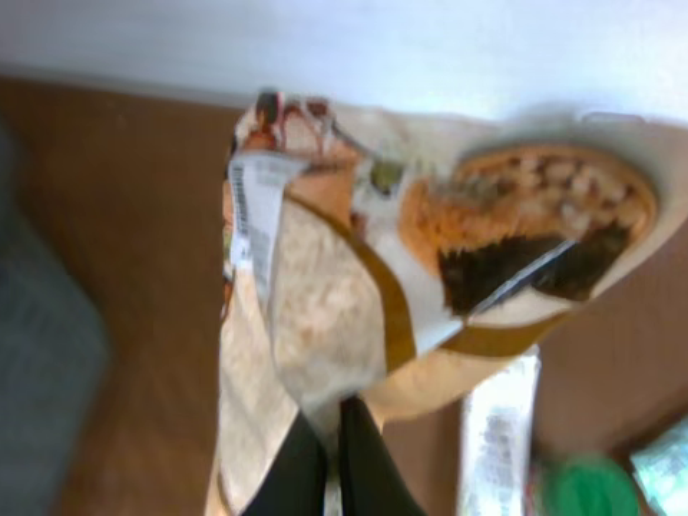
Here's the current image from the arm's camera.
I need the actual distance from the point at x=287, y=53 to the point at x=155, y=486, not the on-screen one. Report lengths in meters.

approximately 0.471 meters

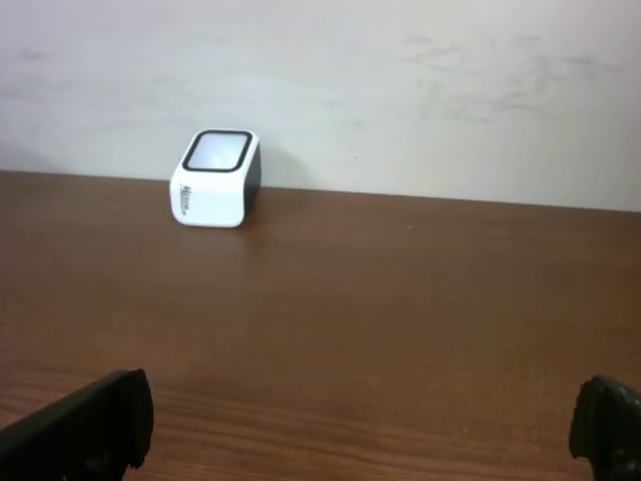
I need the actual distance from the point at x=640, y=207 to the point at x=617, y=187, not the on-screen one. Report lengths in meters.

approximately 0.047 meters

